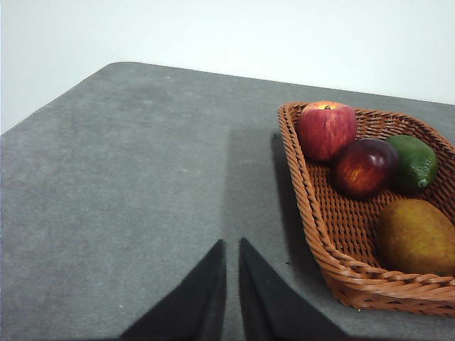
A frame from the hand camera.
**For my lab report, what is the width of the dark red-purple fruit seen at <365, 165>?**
A grasp on the dark red-purple fruit seen at <365, 165> requires a jaw opening of about 5.6 cm.

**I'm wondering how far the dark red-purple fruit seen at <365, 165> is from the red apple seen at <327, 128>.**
The vector from the red apple to the dark red-purple fruit seen at <365, 165> has a length of 6.5 cm.

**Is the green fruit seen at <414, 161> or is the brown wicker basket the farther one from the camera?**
Looking at the green fruit seen at <414, 161> and the brown wicker basket, the one further back is the green fruit.

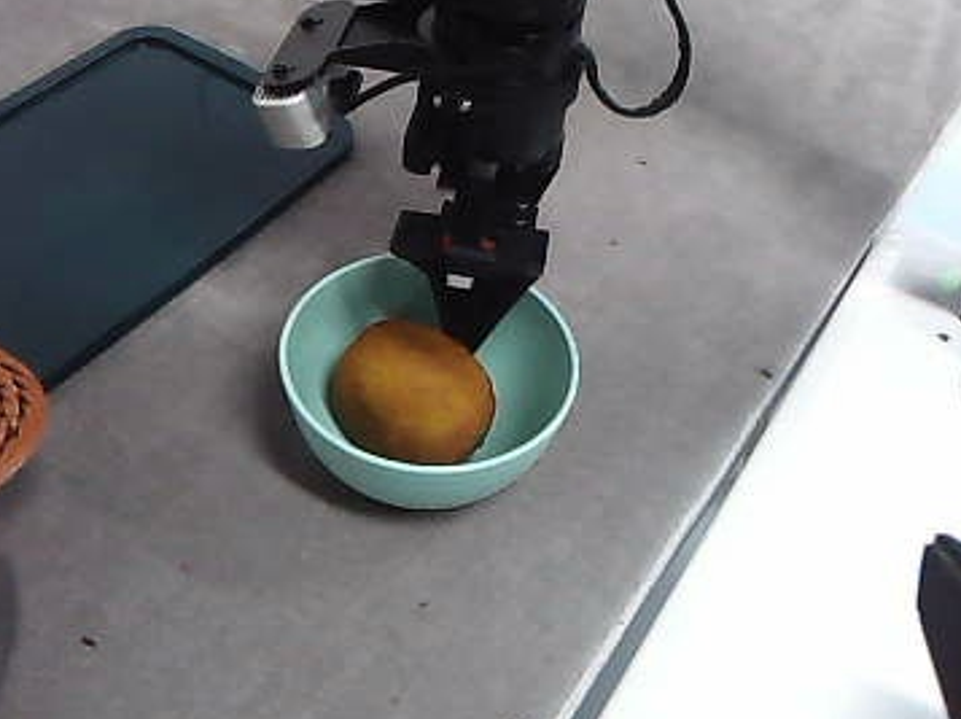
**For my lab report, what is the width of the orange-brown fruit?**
A grasp on the orange-brown fruit requires a jaw opening of about 6.7 cm.

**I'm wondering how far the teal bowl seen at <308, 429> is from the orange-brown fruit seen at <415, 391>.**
The vector from the orange-brown fruit to the teal bowl has a length of 4.5 cm.

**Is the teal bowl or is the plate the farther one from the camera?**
Looking at the teal bowl and the plate, the one further back is the plate.

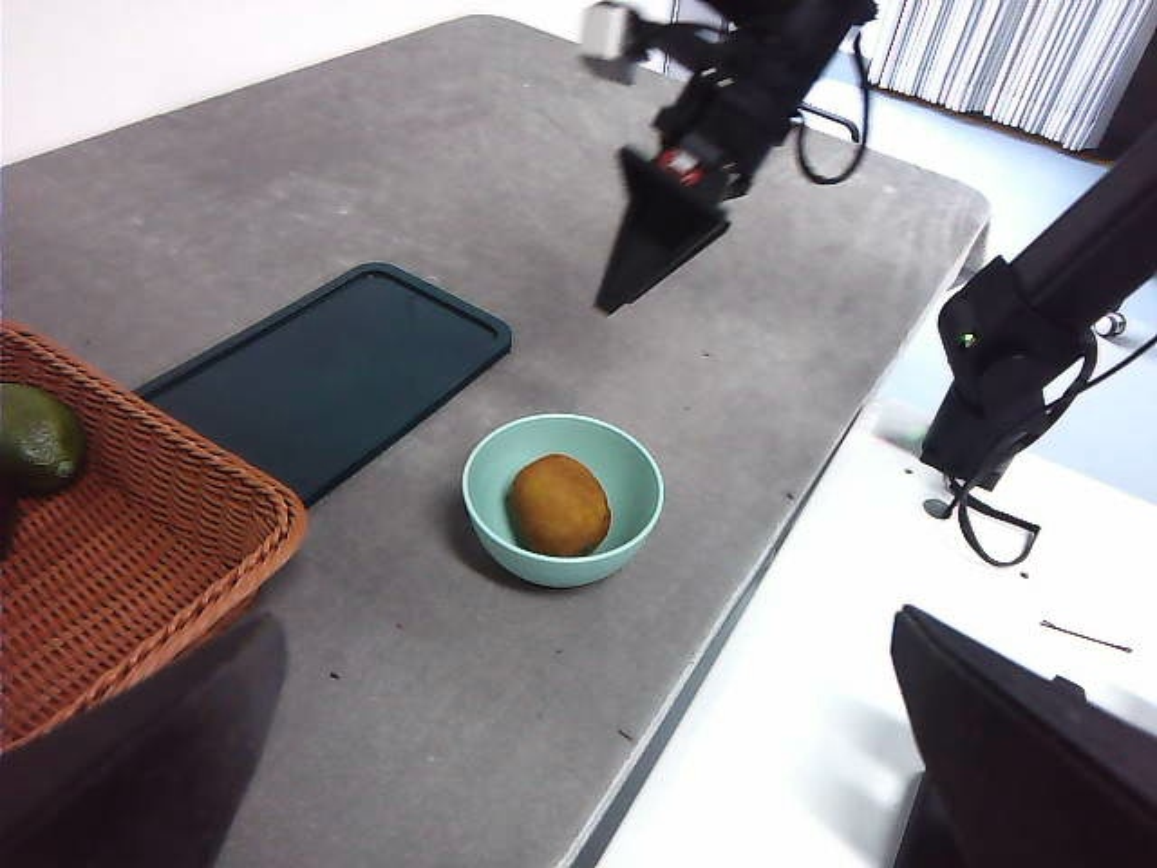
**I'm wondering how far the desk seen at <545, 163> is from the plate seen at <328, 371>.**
The vector from the plate to the desk has a length of 40.8 cm.

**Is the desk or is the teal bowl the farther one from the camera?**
Looking at the desk and the teal bowl, the one further back is the desk.

